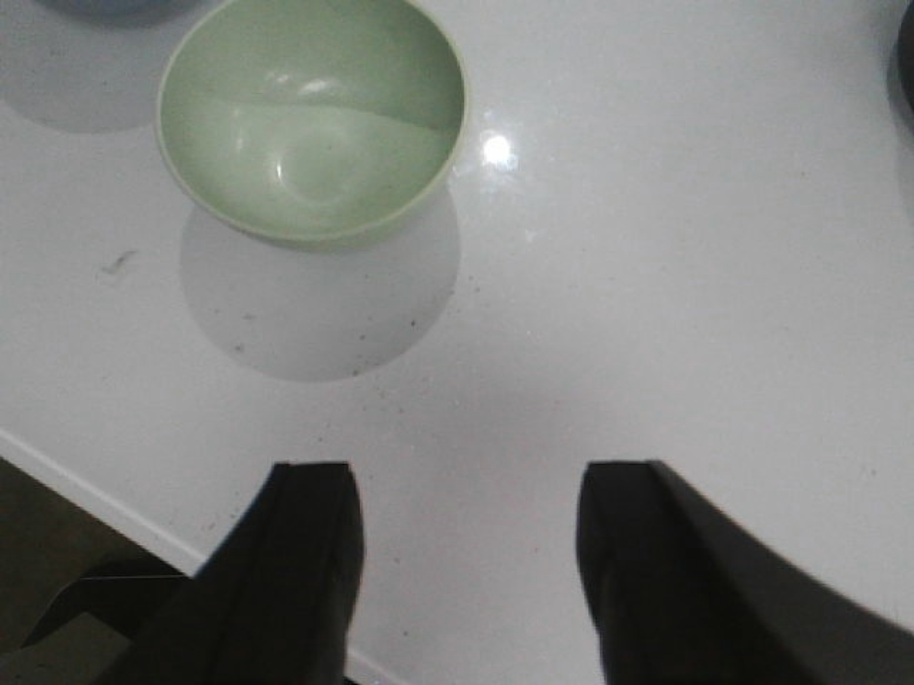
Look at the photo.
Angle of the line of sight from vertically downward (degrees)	17
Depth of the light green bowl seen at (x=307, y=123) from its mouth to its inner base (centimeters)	5.4
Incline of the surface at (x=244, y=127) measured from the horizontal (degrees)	59
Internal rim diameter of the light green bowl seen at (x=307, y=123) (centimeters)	12.8
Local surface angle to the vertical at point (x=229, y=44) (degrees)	21
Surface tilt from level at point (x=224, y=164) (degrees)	60
